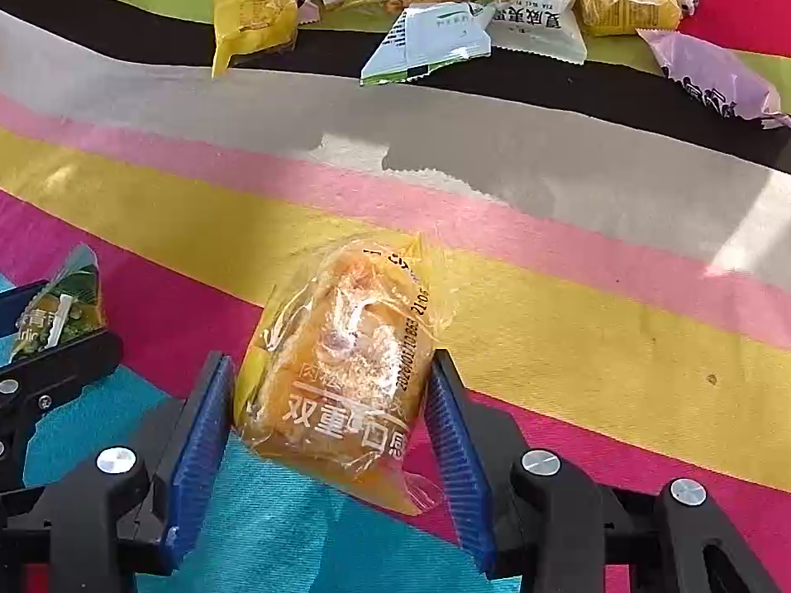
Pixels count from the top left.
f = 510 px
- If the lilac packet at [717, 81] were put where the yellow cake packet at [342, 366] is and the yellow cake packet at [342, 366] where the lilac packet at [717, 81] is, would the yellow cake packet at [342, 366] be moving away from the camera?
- Yes.
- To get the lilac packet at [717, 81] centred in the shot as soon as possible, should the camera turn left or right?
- Right.
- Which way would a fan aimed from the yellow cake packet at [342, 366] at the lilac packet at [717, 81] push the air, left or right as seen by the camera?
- Right.
